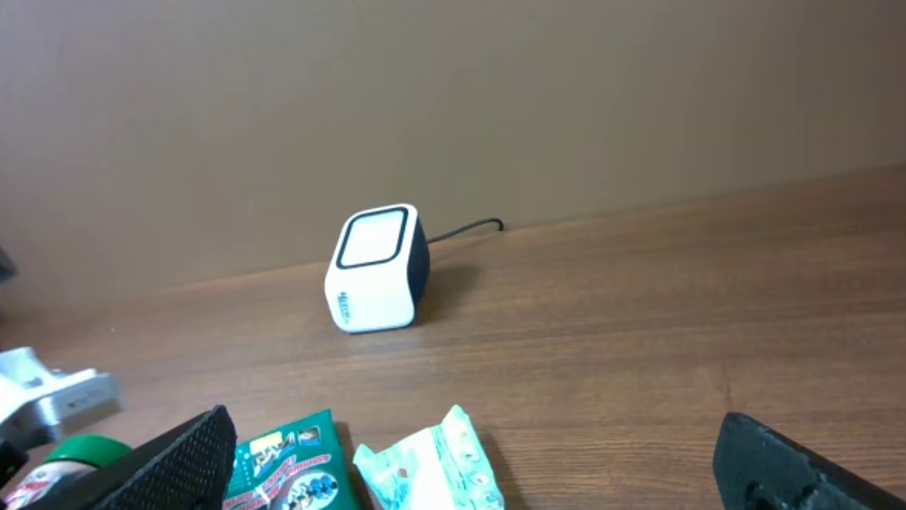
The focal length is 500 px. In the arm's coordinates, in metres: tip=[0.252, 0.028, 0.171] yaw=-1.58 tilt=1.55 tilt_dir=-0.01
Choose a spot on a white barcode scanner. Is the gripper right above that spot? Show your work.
White barcode scanner: at (381, 259)
Going straight down, the gripper lands: below the image
Offset right in the image ≈ -0.127 m
Offset up in the image ≈ 0.371 m
Image right, in the arm's axes = (cos(yaw), sin(yaw)) = (cos(-1.58), sin(-1.58)) = (-0.009, -1.000)
Image up, in the arm's axes = (-sin(yaw), cos(yaw)) = (1.000, -0.009)
Move = offset right * image right + offset up * image up = -0.127 * (-0.009, -1.000) + 0.371 * (1.000, -0.009) = (0.372, 0.124) m
New position = tip + move = (0.252, 0.028) + (0.372, 0.124) = (0.624, 0.152) m
Distance to move = sqrt(0.372^2 + 0.124^2) = 0.392 m
Lined up (within 0.02 m)? 0.392 >= 0.02, so no
